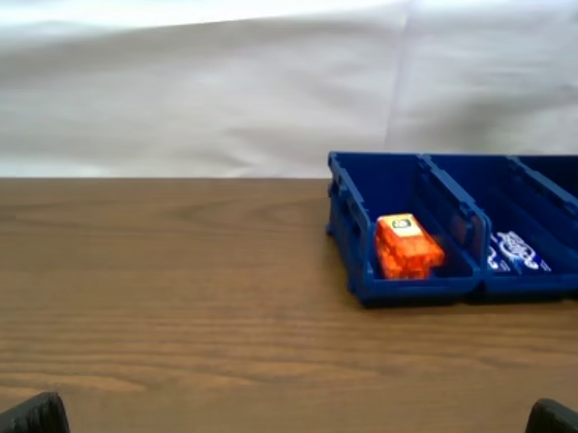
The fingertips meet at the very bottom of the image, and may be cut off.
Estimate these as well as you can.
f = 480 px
Q1. gap between jaw tips and the candy wrappers at column 407, row 243?
A1. 32.6 centimeters

Q2. Exercise: find the lateral displacement from the fingertips to the tray at column 414, row 291.
A2. Right by 8.6 centimeters

Q3. How far ahead, along the approach direction, is the tray at column 414, row 291 from the gripper fingers?
A3. 26.0 centimeters

